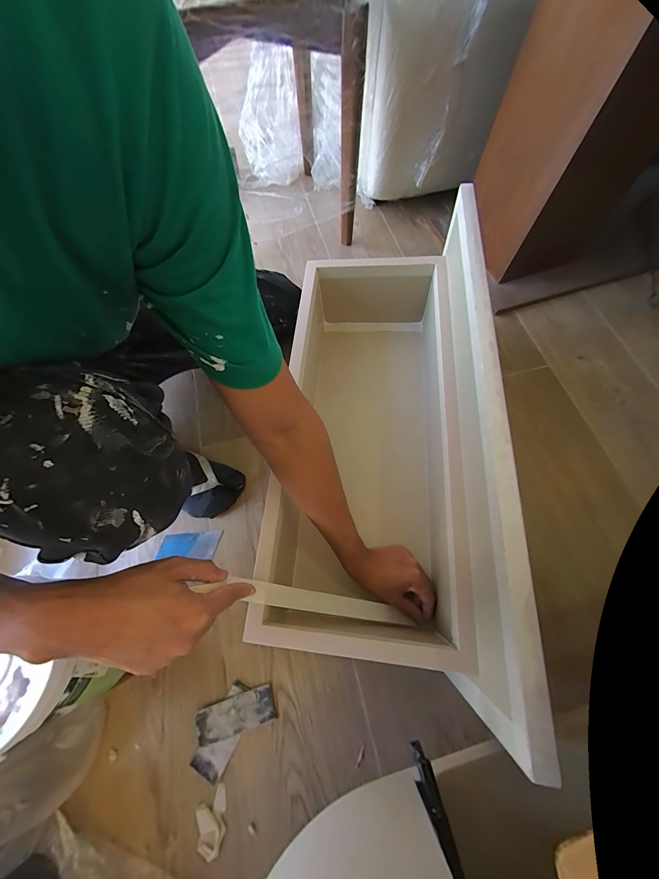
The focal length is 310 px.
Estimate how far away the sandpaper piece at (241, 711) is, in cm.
46.7
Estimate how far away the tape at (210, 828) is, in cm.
42.2
